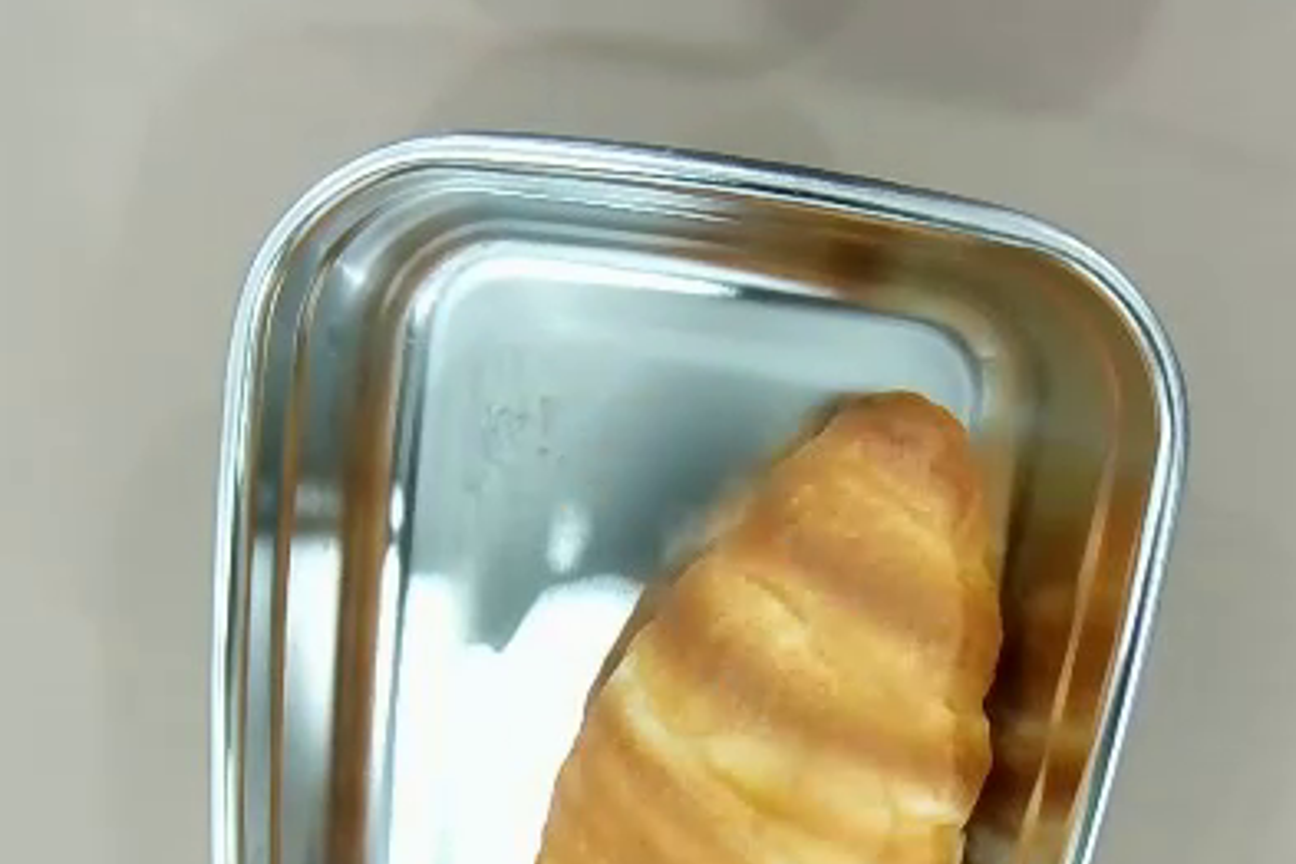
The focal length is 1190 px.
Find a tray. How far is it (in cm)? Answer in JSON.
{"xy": [516, 351], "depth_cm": 19.9}
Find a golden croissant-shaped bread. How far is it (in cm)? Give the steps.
Location: (779, 760)
Opposite edges: (587, 716), (959, 828)
Apparent span = sqrt((959 - 587)**2 + (828 - 716)**2) = 388 px
Physical span ~ 6.2 cm
Distance = focal length * physical span / apparent span = 1190 * 6.2 / 388 = 19.0 cm
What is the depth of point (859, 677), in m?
0.176
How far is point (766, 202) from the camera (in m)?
0.143
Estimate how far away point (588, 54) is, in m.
0.189
